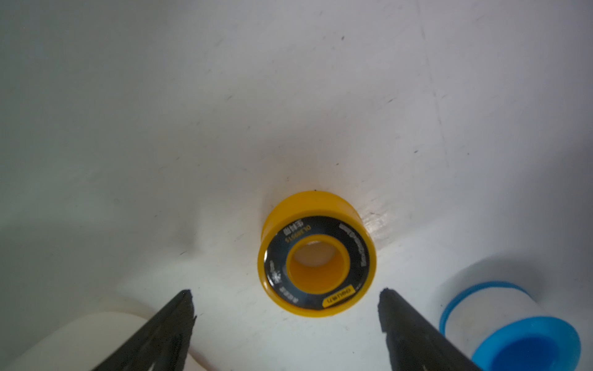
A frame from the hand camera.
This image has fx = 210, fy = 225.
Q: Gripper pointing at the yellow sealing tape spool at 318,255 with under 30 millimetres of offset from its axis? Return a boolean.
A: True
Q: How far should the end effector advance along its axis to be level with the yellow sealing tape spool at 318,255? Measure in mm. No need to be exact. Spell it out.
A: Eighteen millimetres
